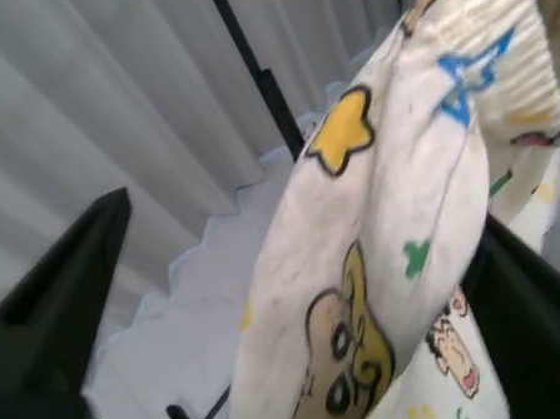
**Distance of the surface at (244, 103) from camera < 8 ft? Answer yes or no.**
yes

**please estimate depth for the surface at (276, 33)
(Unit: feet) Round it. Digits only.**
5

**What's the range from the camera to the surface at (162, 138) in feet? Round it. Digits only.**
4

